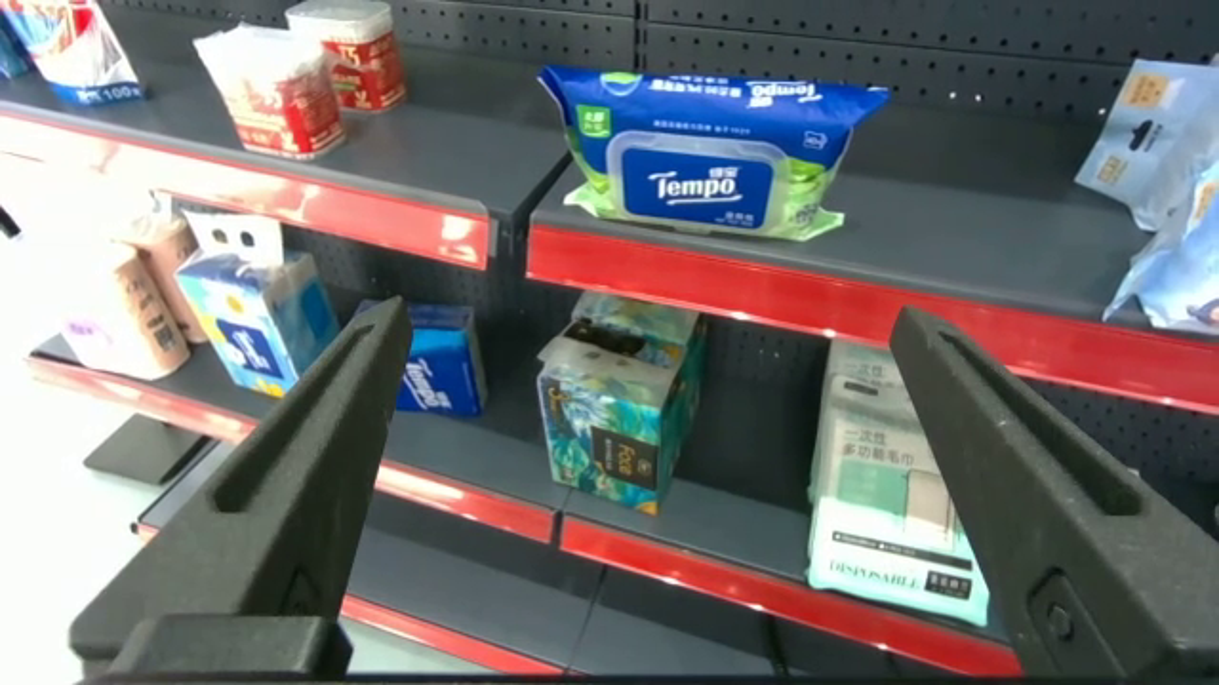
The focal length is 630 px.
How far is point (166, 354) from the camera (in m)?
0.84
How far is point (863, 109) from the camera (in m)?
0.35
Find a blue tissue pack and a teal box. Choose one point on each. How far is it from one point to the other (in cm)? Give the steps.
Blue tissue pack: at (442, 389), depth ≈ 74.2 cm
Teal box: at (259, 305), depth ≈ 68.5 cm
Offset in the image plane ≈ 21.0 cm
Depth offset = 74.2 - 68.5 = 5.7 cm
Total distance = sqrt(offset in the image plane^2 + depth offset^2) = sqrt(21.0^2 + 5.7^2) = 21.8 cm
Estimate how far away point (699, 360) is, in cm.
71.5
